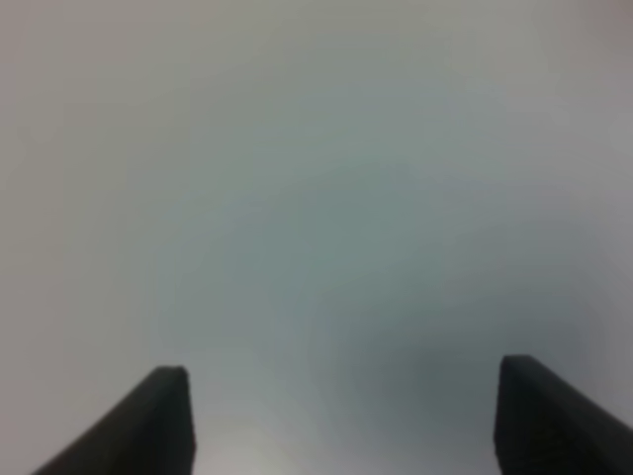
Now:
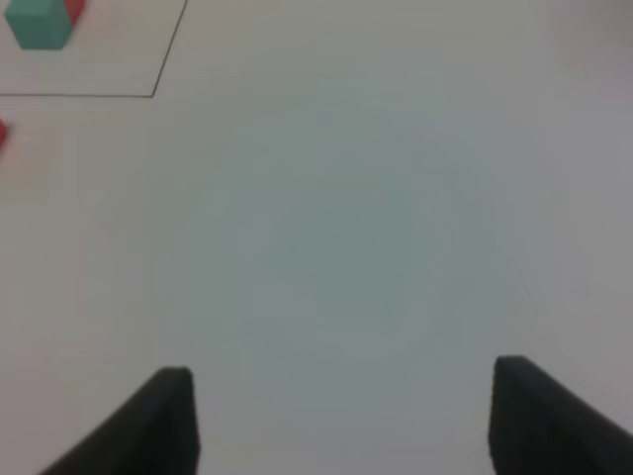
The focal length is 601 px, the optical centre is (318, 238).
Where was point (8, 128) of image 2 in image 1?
out of view
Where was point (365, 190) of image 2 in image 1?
[291, 143]
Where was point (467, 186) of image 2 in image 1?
[410, 107]
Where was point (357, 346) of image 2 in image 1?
[327, 355]
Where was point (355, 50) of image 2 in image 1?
out of view
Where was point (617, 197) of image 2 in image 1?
[587, 80]
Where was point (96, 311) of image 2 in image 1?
[20, 387]
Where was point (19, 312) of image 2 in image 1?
out of view
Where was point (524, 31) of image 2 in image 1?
out of view
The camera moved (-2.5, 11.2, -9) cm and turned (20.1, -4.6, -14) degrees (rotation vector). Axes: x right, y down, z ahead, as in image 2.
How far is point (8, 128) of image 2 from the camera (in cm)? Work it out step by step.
In image 1: out of view, so can't triangulate
Depth ~ 51.3 cm
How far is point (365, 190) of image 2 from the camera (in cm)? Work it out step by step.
In image 1: (291, 143)
Lens distortion: small
Without the rotation = (291, 143) rotated by (-20.1, 4.6, 14) degrees = (337, 356)
Parallax in y = 356 - 190 = 166 px
Pixels from centre = 356 - 238 = 118 px
Depth = (focal length * move down - pixels from centre * move ahead) / parallax = (601 * 11.2 - 118 * (-9)) / 166 = (6731.2 - (-1062)) / 166 = 7793.2 / 166 = 46.9 cm
